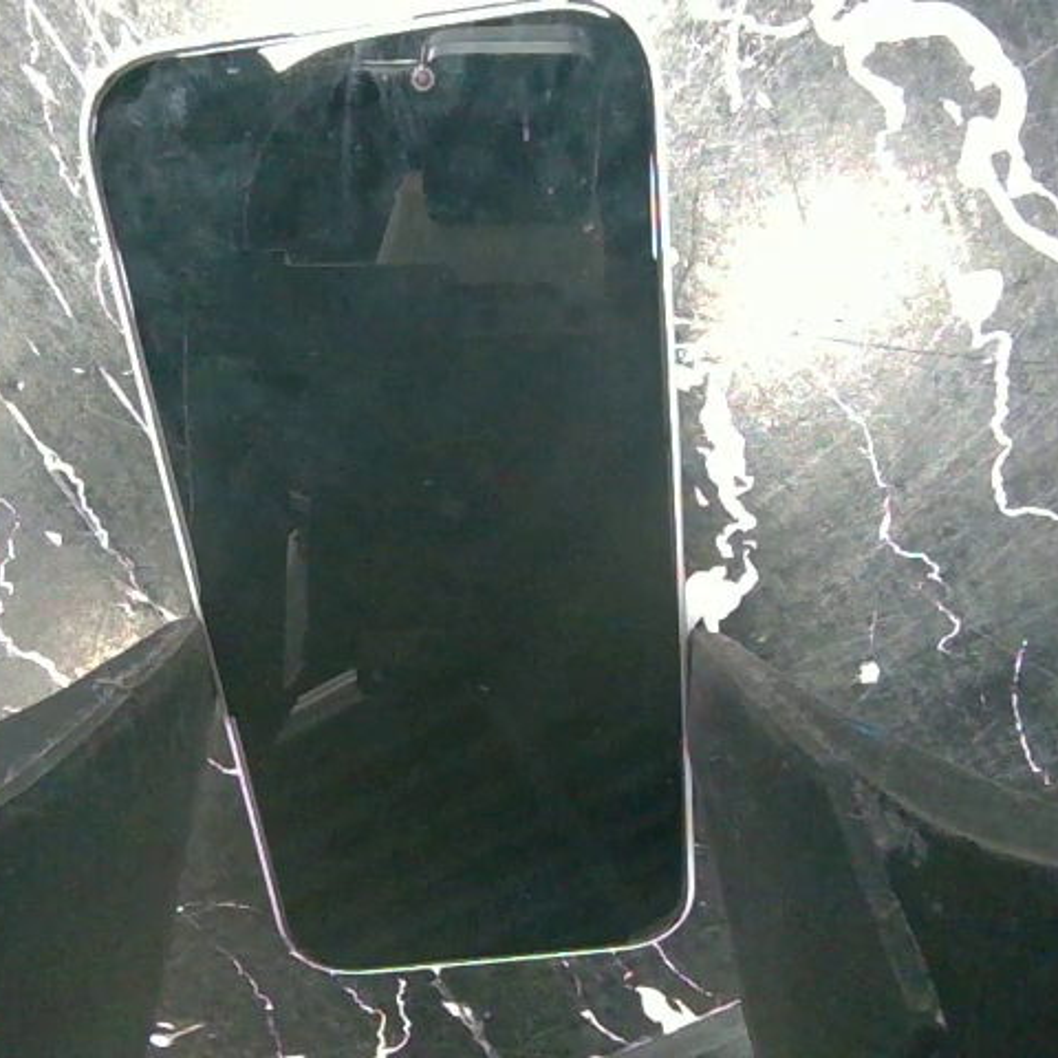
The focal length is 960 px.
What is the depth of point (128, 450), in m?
0.141
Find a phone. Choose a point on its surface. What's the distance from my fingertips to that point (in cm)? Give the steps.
Where the fingertips would meet: at (448, 652), depth ≈ 14.9 cm
Phone: at (380, 188), depth ≈ 12.1 cm
Ahead = object depth − fingertip depth = 12.1 − 14.9 = -2.8 cm
Right of the fingertips ≈ -0.8 cm
Down from the fingertips ≈ -6.2 cm
Total distance = √(ahead² + right² + down²) = √((-2.8)² + (-0.8)² + (-6.2)²) = 6.8 cm
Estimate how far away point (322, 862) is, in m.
0.157
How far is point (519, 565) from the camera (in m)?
0.139
